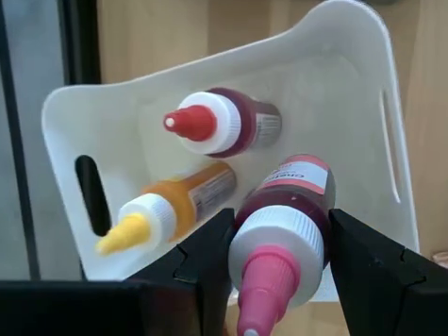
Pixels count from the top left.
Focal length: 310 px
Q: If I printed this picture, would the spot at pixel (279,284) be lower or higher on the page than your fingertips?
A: Lower.
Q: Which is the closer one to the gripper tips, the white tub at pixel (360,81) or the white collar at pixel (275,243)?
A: The white collar.
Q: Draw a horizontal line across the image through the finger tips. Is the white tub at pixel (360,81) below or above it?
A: Above.
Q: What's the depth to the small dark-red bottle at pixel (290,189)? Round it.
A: Around 10 cm.
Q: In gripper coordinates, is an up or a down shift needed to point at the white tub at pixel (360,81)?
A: Up.
